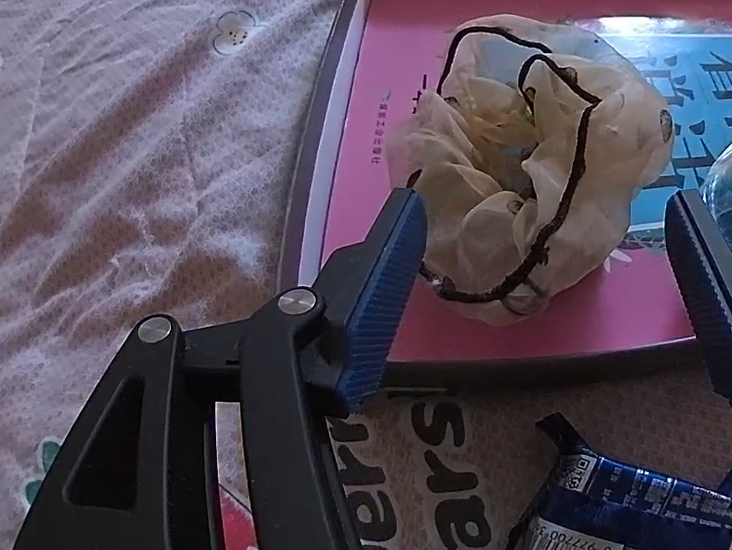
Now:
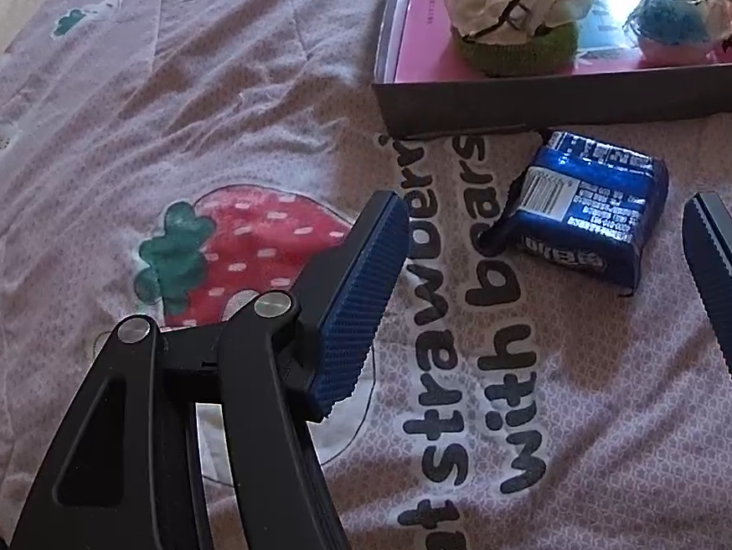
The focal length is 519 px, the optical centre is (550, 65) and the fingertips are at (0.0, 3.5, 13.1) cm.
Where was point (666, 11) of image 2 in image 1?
out of view
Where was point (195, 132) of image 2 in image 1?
[66, 306]
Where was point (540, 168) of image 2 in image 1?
[559, 528]
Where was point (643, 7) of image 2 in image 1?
[728, 190]
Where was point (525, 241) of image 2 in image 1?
out of view
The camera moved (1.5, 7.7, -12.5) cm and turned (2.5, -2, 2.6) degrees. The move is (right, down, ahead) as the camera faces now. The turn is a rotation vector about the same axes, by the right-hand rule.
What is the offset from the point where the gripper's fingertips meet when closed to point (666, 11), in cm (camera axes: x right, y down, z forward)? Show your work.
Same point in image 1: out of view, so can't triangulate
Estimated depth ≈ 26.7 cm
Right of the camera ≈ 6.1 cm
Down from the camera ≈ -2.9 cm
From the fingertips = (right, down, depth) − fingertips = (6.1, -2.9, 26.7) − (0.0, 3.5, 13.1) = (6.1, -6.4, 13.6) cm
Between the fingers? no
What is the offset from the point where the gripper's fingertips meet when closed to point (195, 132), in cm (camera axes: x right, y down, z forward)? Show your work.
Same point in image 1: (66, 306)
Lens distortion: too large to triangulate
Estimated depth ≈ 24.8 cm
Right of the camera ≈ -20.6 cm
Down from the camera ≈ 3.9 cm
From the fingertips = (right, down, depth) − fingertips = (-20.6, 3.9, 24.8) − (0.0, 3.5, 13.1) = (-20.6, 0.4, 11.7) cm
Between the fingers? no
